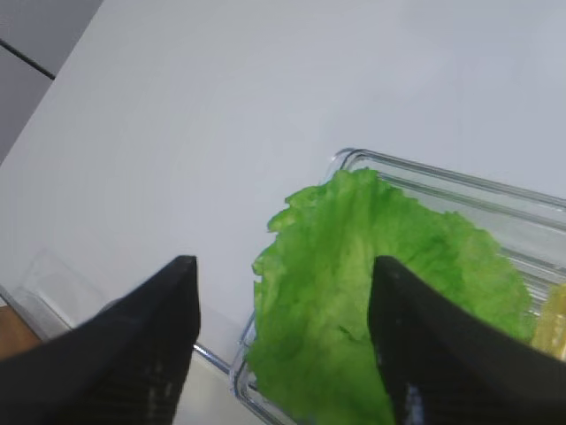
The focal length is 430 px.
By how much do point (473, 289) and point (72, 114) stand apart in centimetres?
51.6

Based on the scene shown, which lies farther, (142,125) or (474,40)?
(142,125)

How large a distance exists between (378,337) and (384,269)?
1.8 centimetres

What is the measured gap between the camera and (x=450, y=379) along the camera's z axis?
2.70 inches

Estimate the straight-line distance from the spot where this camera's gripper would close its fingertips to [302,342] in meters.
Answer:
0.09

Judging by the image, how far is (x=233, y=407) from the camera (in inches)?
10.82

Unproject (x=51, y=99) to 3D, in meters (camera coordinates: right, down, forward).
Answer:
(-0.319, -0.136, 0.595)

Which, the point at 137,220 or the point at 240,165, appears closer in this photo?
the point at 240,165

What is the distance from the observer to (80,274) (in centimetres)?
41.1

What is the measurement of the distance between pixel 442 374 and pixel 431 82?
0.884 feet

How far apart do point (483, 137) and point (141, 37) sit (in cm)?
43.9

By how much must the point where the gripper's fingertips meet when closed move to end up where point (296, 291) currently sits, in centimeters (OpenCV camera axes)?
(0.5, 1.6, 7.1)

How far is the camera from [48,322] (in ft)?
1.32

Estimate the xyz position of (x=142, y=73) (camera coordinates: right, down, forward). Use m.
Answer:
(-0.166, -0.146, 0.506)

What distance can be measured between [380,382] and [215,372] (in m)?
0.14

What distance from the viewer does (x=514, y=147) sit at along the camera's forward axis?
10.12 inches

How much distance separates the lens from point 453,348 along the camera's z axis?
71 millimetres

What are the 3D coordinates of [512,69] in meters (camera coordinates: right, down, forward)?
(0.145, -0.083, 0.278)

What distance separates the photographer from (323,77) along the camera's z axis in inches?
14.18

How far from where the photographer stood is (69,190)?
0.48 m

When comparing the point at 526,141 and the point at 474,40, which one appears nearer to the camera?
the point at 526,141

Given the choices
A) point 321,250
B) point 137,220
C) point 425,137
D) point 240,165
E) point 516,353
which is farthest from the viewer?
point 137,220

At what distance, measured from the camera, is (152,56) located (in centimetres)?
51.1

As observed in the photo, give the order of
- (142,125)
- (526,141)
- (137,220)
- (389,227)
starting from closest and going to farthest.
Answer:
(389,227) < (526,141) < (137,220) < (142,125)

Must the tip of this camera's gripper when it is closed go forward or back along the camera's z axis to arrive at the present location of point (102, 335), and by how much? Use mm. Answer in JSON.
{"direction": "back", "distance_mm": 47}

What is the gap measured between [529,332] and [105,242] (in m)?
0.36

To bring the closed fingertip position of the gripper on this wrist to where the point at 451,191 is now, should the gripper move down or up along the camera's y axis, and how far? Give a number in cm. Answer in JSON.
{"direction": "up", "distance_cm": 2.9}
